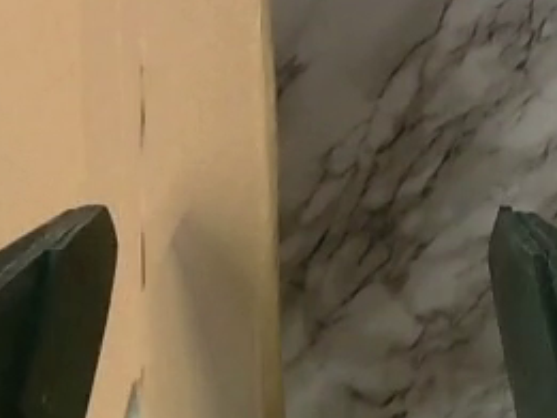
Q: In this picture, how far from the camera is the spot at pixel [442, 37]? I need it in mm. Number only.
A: 298
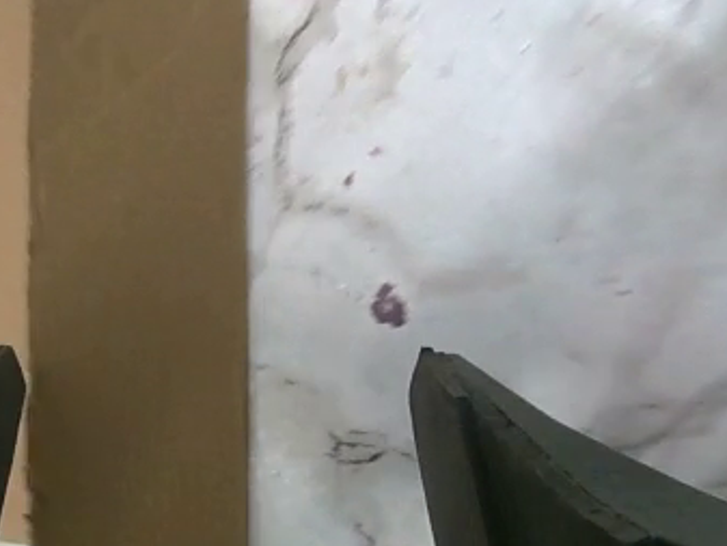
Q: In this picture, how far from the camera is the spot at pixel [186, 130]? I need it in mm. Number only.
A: 206
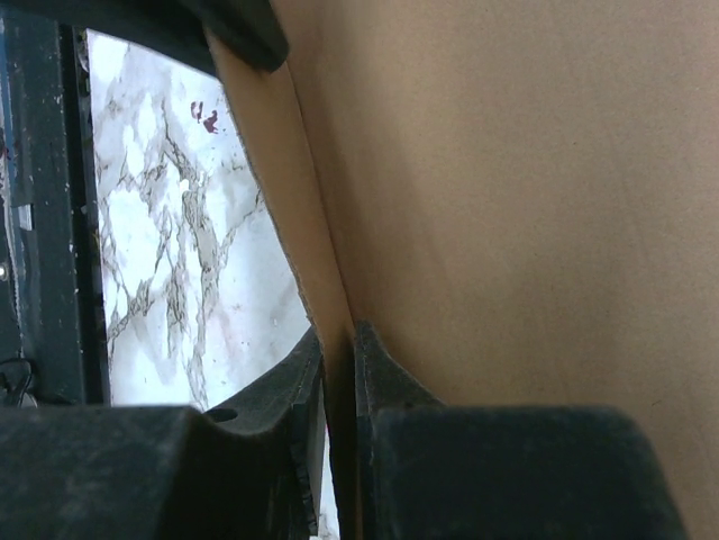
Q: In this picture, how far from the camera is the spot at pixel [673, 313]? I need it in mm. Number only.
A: 119
